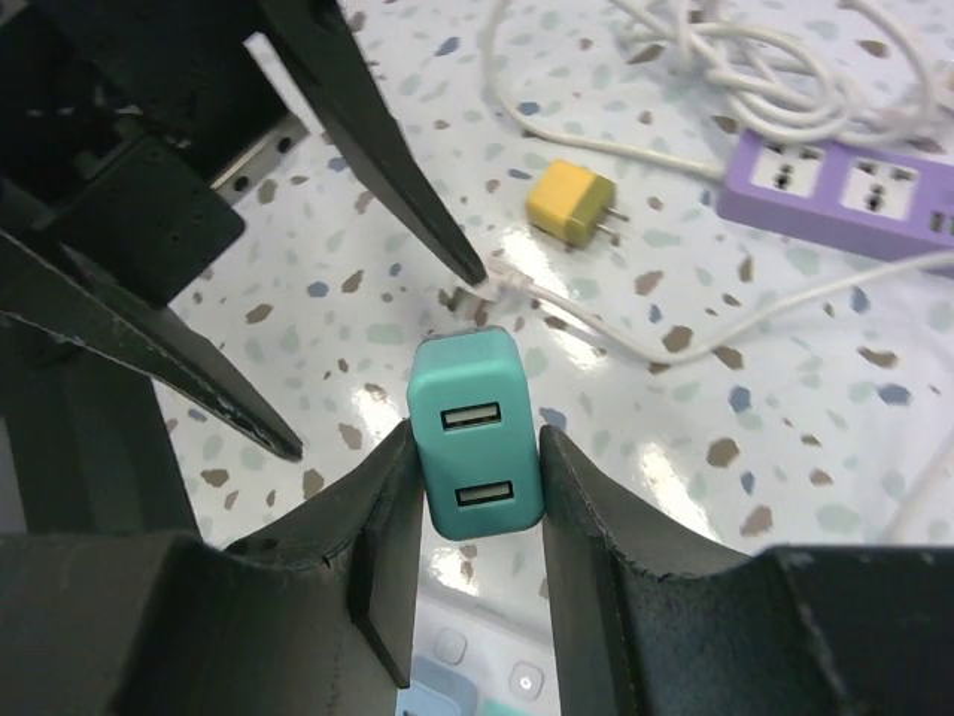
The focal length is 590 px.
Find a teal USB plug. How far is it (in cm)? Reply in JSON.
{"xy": [468, 394], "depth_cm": 11.9}
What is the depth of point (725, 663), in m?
0.043
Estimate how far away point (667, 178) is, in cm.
38.0
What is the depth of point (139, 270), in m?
0.179
